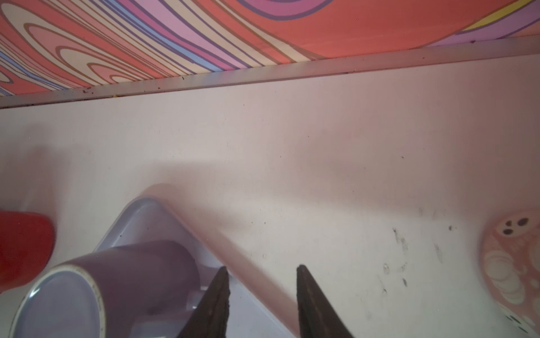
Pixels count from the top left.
Fingertips: closer than 200 mm to the red mug? Write 1 for yes and 0 for no.
=> 0
